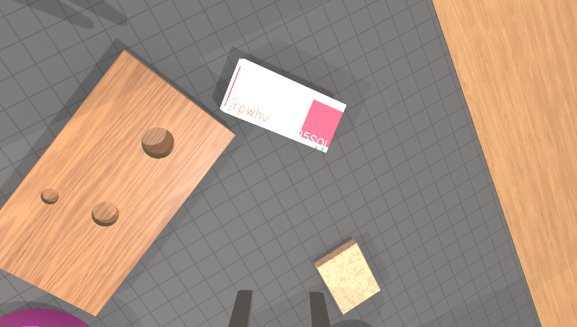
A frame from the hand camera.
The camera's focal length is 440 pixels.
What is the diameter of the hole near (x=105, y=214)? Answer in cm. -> About 1.8 cm.
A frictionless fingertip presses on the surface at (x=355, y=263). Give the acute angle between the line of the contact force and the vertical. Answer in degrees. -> About 0°.
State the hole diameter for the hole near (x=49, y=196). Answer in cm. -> About 1.1 cm.
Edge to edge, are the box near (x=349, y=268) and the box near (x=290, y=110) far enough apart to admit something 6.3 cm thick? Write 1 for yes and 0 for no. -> 1
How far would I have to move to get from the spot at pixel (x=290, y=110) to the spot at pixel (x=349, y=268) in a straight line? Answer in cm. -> About 15.2 cm.
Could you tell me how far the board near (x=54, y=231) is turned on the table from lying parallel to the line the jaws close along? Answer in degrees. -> About 52°.
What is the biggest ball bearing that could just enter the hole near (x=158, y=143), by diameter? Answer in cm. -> About 2.2 cm.
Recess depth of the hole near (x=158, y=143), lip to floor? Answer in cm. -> About 1.8 cm.
